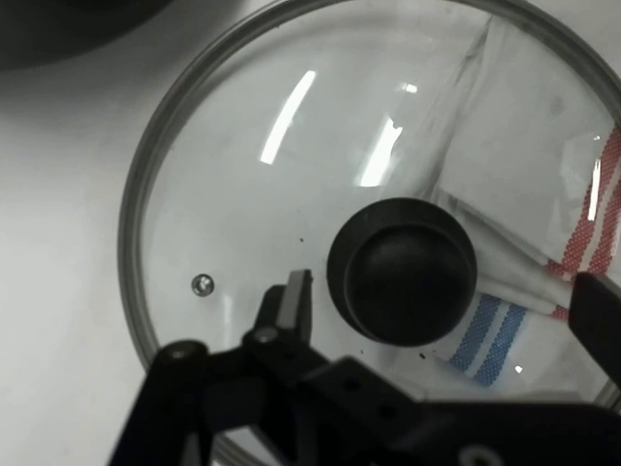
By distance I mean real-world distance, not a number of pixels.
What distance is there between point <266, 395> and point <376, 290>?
Approx. 7.4 centimetres.
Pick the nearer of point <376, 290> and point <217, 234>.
Point <376, 290>.
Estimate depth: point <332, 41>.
Approx. 24.0 centimetres.
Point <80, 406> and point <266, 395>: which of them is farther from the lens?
Point <80, 406>.
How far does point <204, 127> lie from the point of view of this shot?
Approx. 24.1 centimetres.
